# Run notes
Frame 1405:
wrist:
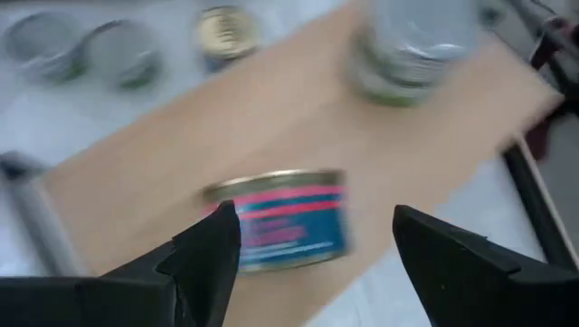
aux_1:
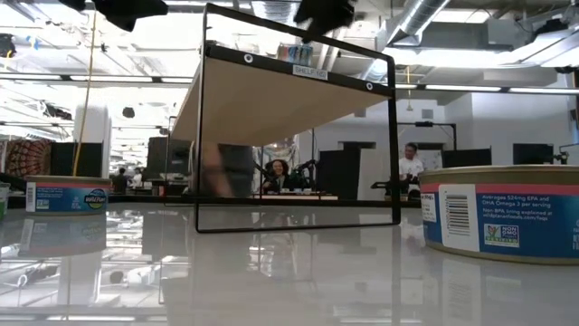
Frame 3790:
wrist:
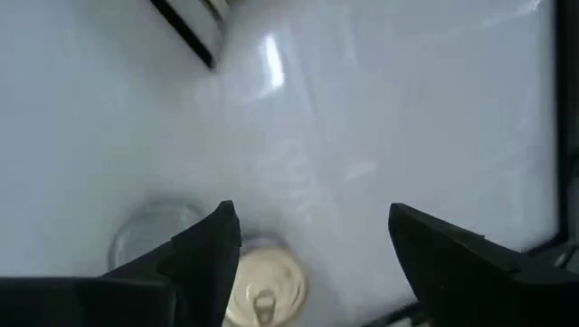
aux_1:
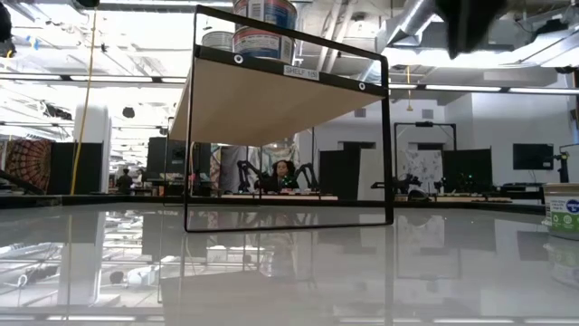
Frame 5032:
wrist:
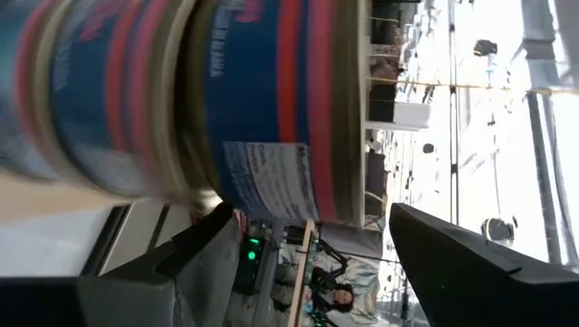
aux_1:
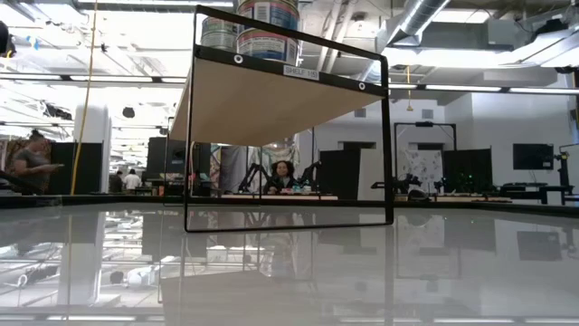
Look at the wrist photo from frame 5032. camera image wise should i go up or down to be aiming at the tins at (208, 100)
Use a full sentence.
In the gripper's camera frame, the direction toward the tins at (208, 100) is up.

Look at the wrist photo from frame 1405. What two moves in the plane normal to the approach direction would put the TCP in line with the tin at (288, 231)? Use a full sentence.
The horizontal and vertical correction to target the tin at (288, 231) is 0.015 m left and 0.038 m down.

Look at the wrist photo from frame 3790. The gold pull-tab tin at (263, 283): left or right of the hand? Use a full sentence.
To bring the tool in line with the gold pull-tab tin at (263, 283), nudge it left.

